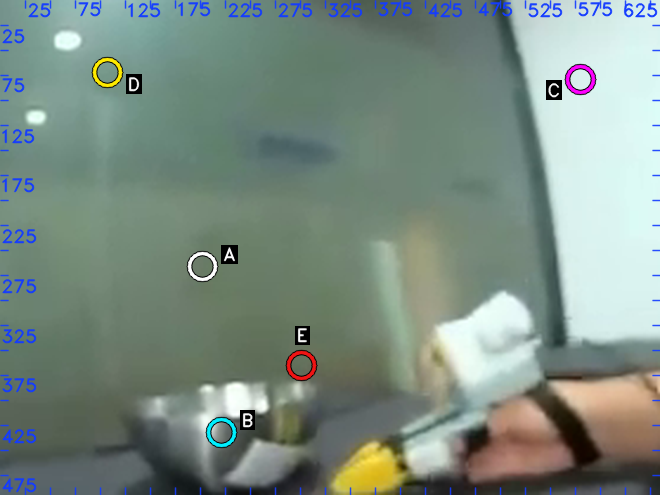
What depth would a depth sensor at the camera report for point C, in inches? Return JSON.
{"value_in": 62.7}
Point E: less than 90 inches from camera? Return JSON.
{"value": true}
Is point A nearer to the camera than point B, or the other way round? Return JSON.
{"value": "point B"}
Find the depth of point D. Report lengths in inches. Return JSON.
{"value_in": 32.3}
